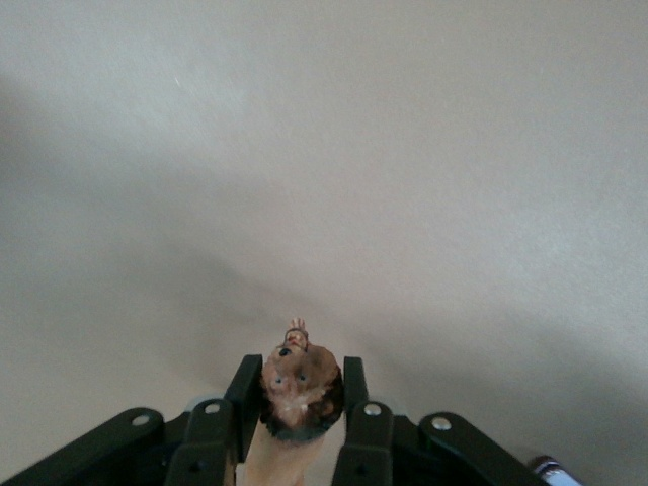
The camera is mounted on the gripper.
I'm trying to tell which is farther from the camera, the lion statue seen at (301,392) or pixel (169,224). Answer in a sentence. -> Pixel (169,224), it's more distant.
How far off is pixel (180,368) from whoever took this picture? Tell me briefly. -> Around 28.5 cm.
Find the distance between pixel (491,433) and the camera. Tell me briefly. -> Close to 26.9 cm.
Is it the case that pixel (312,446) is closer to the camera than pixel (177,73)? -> Yep
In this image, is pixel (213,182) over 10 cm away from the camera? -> Yep
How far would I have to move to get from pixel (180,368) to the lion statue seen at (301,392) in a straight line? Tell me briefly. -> Looks like 18.2 cm.
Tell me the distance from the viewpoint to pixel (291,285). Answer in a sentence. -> The depth is 27.3 cm.
